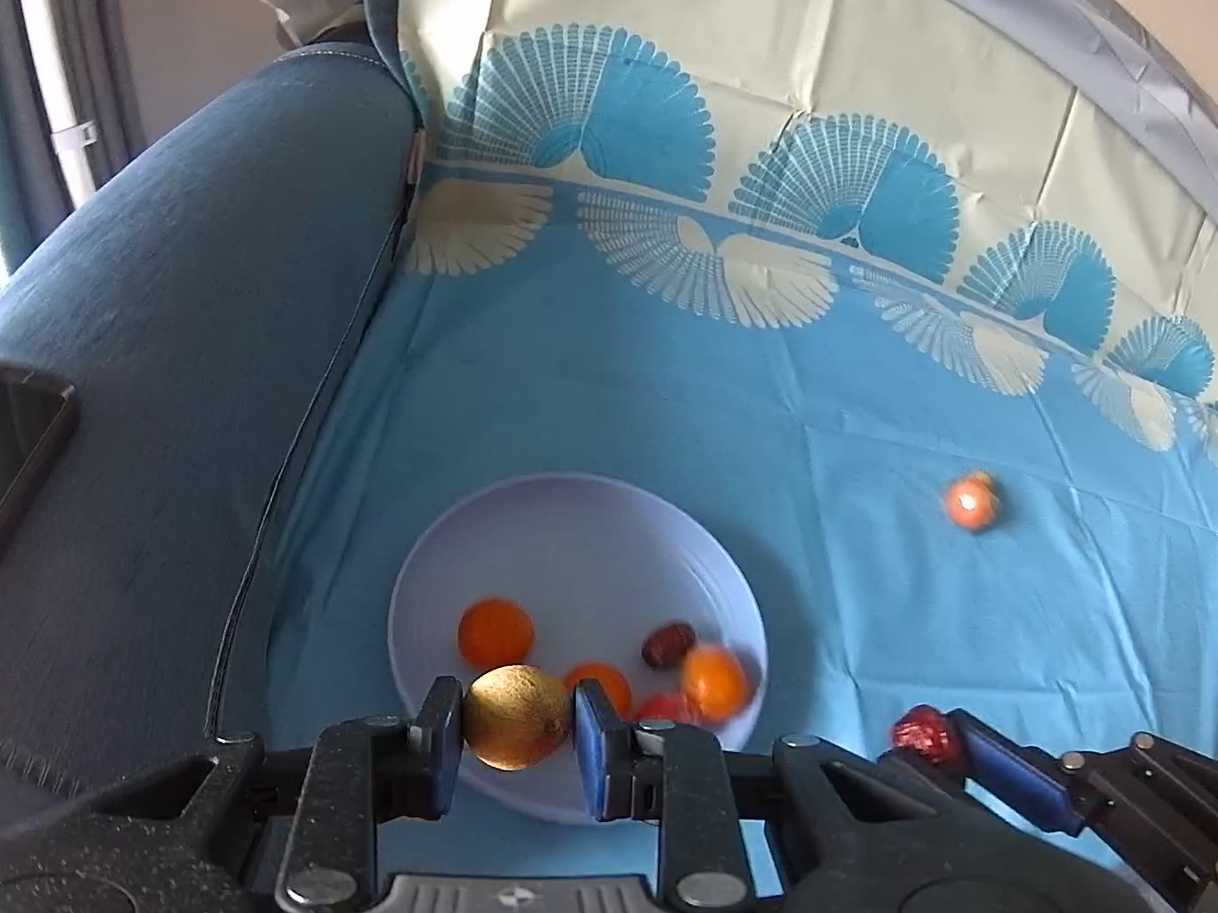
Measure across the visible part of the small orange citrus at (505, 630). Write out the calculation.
Physical size ≈ 3.9 cm
Edge pixels: (457, 641), (533, 625)
Apparent size = √((533 − 457)² + (641 − 625)²) = 78 px
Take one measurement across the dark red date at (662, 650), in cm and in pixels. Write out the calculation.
Physical size ≈ 3.1 cm
Edge pixels: (648, 665), (689, 624)
Apparent size = √((689 − 648)² + (665 − 624)²) = 58 px
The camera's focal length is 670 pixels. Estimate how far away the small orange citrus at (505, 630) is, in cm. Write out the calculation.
Distance = focal length × physical size / apparent size = 670 × 3.9 / 78 = 33.5 cm
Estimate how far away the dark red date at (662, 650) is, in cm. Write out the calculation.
Distance = focal length × physical size / apparent size = 670 × 3.1 / 58 = 35.8 cm
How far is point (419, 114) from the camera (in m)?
0.521
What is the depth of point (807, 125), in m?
0.513
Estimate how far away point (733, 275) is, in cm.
57.7
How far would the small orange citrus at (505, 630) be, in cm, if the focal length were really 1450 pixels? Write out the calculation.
Distance = focal length × physical size / apparent size = 1450 × 3.9 / 78 = 72.5 cm
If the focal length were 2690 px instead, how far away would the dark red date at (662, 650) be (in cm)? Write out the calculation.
Distance = focal length × physical size / apparent size = 2690 × 3.1 / 58 = 143.8 cm
